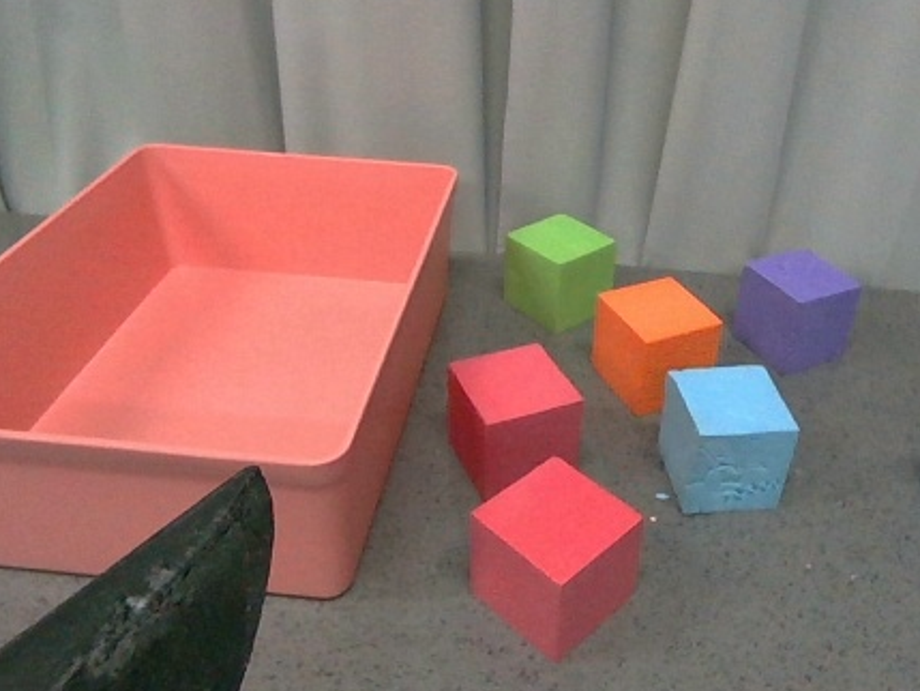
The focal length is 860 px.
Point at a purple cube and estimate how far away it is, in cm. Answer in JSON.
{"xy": [794, 307], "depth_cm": 58.4}
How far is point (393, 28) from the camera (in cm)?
63.7
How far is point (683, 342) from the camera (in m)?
0.546
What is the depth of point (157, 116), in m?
0.678
